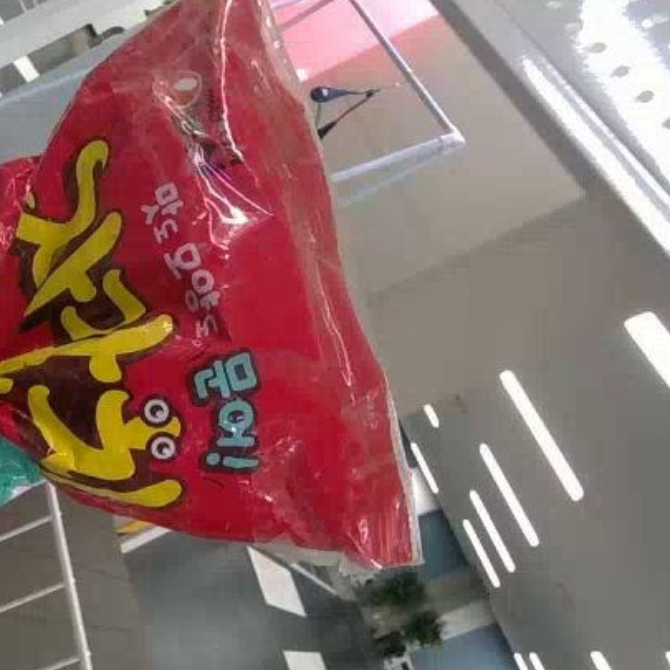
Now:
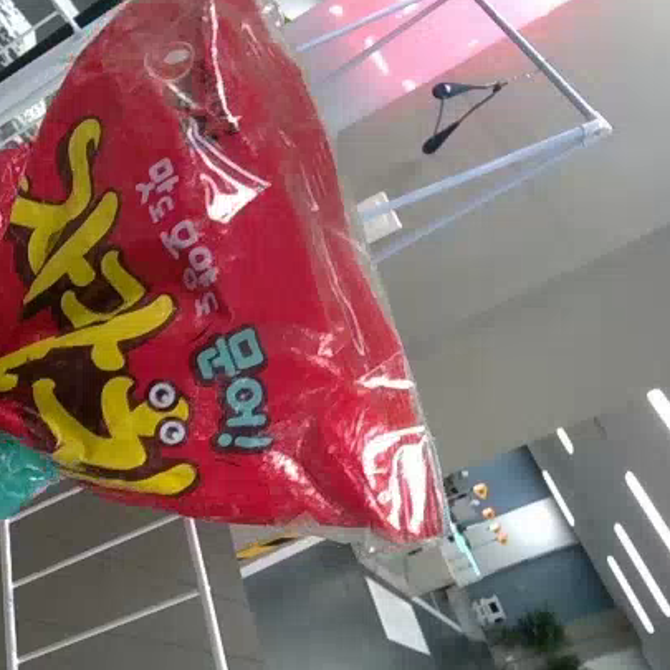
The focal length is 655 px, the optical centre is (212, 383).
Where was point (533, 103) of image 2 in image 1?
[401, 110]
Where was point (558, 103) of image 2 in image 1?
[423, 113]
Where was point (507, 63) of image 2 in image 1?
[379, 71]
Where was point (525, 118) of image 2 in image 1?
[393, 123]
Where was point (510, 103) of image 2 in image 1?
[381, 108]
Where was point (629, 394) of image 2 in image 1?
[477, 379]
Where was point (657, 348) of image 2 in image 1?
[500, 339]
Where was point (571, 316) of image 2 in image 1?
[427, 310]
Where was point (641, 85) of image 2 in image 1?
[491, 103]
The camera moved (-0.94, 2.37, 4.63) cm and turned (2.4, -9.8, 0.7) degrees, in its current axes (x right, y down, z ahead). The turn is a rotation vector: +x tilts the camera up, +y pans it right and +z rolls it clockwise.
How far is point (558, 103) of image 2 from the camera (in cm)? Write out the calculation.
Same point in image 1: (423, 113)
Lens distortion: small
With the camera's turn undone = (423, 113) rotated by (-2.4, 9.8, -0.7) degrees = (547, 123)
Parallax in y = 123 − 103 = 20 px
Pixels from centre = 123 − 383 = -260 px
Depth = (focal length × move down − pixels from centre × move ahead) ÷ parallax = (655 × 2.37 − (-260) × 4.63) ÷ 20 = (1552.35 − (-1203.8)) ÷ 20 = 2756.15 ÷ 20 = 137.8 cm
